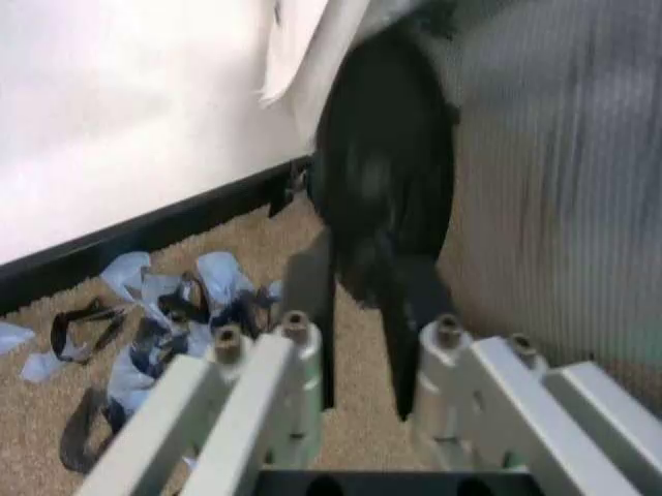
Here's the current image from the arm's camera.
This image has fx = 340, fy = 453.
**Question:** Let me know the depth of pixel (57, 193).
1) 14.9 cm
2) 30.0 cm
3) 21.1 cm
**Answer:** 2

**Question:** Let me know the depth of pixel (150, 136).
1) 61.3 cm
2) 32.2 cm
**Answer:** 2

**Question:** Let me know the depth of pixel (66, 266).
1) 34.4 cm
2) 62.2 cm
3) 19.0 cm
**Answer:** 1

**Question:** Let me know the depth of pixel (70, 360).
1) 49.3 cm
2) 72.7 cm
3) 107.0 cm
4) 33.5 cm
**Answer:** 4

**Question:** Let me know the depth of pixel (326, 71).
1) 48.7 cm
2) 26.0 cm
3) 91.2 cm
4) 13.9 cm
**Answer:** 2

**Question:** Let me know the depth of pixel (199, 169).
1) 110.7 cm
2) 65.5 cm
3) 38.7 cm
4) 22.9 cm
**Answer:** 3

